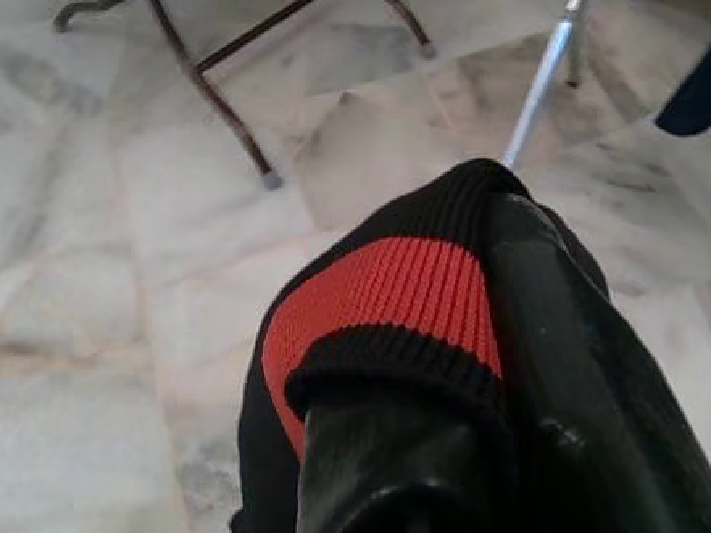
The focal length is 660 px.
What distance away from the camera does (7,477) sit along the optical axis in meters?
0.82

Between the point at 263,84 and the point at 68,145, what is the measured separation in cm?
34.9

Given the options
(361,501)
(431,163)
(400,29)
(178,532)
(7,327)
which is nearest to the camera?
(361,501)

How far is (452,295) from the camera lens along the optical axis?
66 mm

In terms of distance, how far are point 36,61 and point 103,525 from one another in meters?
0.85

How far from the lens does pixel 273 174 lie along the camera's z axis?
1042 mm

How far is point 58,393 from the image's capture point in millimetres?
879

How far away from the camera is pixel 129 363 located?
90.2 centimetres

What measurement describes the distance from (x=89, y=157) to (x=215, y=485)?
589mm

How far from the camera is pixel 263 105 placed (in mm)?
1165

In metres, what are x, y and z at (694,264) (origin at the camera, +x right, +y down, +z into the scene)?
(0.529, -0.002, 0.993)

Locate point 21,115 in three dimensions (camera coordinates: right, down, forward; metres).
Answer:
(-0.572, -0.260, 1.136)

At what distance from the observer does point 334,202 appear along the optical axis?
104.6 cm

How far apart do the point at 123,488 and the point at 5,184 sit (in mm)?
541

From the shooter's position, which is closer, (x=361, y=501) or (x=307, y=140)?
(x=361, y=501)

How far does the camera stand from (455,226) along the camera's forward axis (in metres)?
0.07

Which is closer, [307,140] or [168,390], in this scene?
[168,390]

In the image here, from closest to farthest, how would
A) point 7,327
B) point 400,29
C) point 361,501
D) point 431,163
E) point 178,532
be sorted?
point 361,501 < point 178,532 < point 7,327 < point 431,163 < point 400,29

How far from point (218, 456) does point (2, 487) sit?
0.852 feet

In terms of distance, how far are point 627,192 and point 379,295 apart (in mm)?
1115

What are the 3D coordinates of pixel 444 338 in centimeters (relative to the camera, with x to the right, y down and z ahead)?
(0.9, 0.7, 6.7)

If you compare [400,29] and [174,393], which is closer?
[174,393]

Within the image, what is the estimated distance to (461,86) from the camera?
1.21 metres
